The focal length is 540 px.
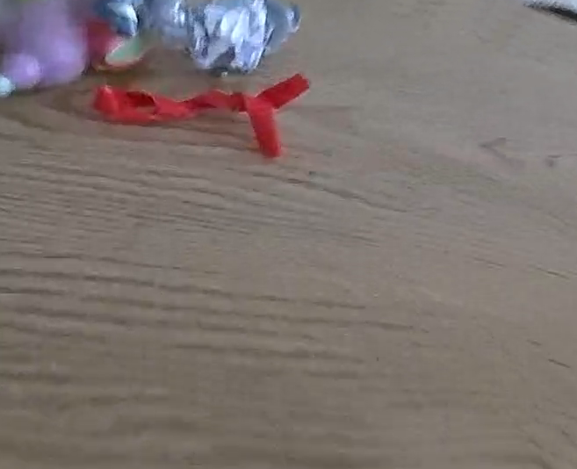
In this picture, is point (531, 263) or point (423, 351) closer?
point (423, 351)

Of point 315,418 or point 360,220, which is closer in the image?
point 315,418

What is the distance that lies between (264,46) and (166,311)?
13.2 cm

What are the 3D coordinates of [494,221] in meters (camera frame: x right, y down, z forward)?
(0.079, -0.008, 0.199)

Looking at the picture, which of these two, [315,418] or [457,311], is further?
[457,311]

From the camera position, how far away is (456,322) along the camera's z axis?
166 mm

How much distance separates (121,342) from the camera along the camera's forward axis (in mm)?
151

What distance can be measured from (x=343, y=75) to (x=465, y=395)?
0.17 metres

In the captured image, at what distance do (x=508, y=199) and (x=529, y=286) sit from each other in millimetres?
43

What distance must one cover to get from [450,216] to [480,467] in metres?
0.10

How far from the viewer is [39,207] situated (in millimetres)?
186

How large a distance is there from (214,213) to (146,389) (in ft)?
0.23

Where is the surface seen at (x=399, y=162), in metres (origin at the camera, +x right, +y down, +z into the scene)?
(0.045, -0.030, 0.215)

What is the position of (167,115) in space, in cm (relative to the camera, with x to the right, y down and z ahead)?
(-4.9, -5.1, 21.7)

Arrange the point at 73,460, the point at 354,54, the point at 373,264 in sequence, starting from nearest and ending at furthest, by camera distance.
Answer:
the point at 73,460
the point at 373,264
the point at 354,54

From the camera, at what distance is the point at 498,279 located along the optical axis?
180 mm

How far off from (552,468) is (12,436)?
15.9 cm

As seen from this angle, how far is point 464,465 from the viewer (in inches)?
5.33

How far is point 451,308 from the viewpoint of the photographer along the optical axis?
0.557 feet

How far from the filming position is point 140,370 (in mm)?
146

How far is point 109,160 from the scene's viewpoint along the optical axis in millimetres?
204

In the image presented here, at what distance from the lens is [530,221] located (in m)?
0.20

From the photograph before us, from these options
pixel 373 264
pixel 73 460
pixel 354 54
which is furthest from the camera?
pixel 354 54
